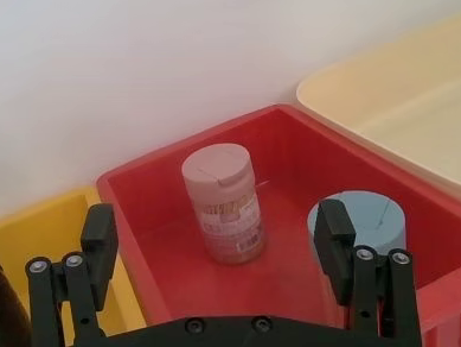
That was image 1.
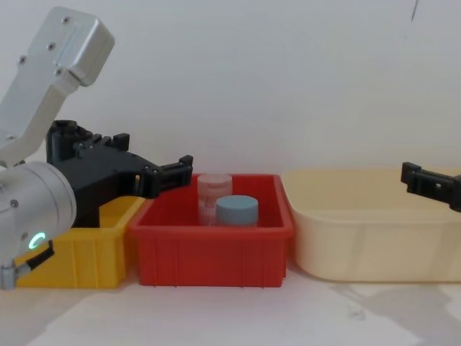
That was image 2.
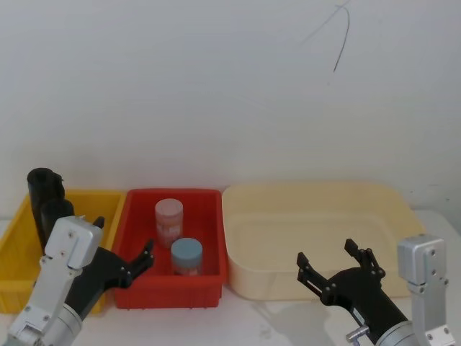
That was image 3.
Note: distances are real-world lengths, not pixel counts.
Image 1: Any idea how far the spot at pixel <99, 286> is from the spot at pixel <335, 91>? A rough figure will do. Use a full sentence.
The straight-line distance between the spot at pixel <99, 286> and the spot at pixel <335, 91> is 39 cm.
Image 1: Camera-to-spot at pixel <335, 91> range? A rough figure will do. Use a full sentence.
The spot at pixel <335, 91> is at a depth of 48 cm.
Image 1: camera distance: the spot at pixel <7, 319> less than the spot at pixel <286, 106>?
yes
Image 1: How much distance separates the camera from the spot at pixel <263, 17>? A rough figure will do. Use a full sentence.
Relative to the camera, the spot at pixel <263, 17> sits at a depth of 44 cm.
